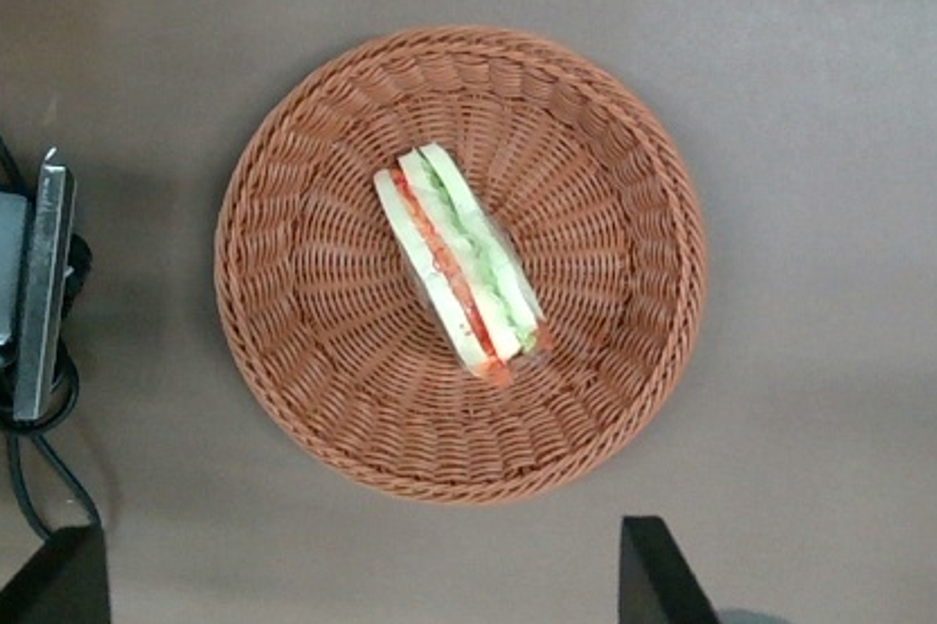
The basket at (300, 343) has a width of 293 millimeters.
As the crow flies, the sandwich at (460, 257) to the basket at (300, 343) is 145 millimeters.
